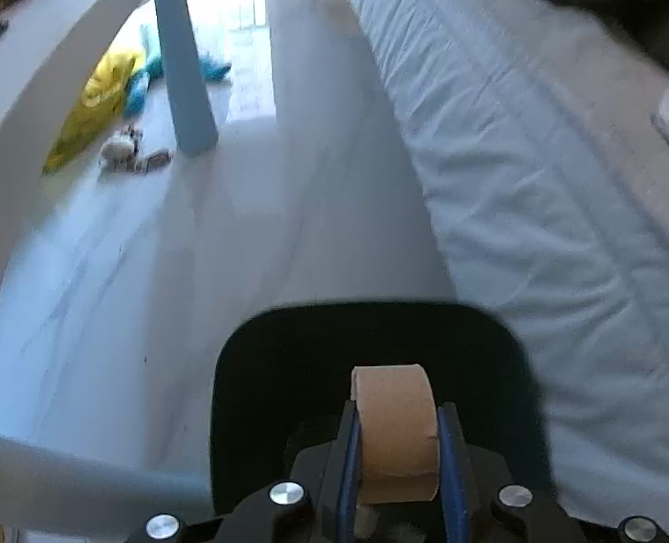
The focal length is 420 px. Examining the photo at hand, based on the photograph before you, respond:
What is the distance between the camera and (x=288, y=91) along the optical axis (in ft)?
2.893

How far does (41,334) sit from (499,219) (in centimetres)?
68.1

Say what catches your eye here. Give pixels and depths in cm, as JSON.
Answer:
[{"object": "tan cardboard tube", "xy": [396, 437], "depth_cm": 10.7}, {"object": "dark teal plastic waste bin", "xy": [376, 349], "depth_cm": 33.7}, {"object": "light blue quilted mattress", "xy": [539, 199], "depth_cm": 25.8}, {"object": "pale glossy floor", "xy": [239, 212], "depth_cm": 69.2}]

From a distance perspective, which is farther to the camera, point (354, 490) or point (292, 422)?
point (292, 422)

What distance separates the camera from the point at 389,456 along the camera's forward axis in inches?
4.16

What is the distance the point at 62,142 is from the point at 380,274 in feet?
2.417

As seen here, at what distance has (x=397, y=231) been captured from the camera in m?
0.681

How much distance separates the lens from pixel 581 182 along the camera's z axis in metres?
0.226

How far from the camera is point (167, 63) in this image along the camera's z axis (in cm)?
61.7

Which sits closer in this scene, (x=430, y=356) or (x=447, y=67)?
(x=430, y=356)

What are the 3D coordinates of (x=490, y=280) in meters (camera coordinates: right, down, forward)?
(0.126, 0.006, 0.324)

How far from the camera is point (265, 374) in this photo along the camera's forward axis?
1.061 feet

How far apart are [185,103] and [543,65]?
631mm

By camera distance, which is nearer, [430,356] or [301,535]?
[301,535]

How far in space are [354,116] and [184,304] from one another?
1.672ft

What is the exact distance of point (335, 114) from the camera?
2.751ft

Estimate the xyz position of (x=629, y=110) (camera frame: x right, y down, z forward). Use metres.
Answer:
(0.181, -0.110, 0.204)

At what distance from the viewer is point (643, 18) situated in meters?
0.244
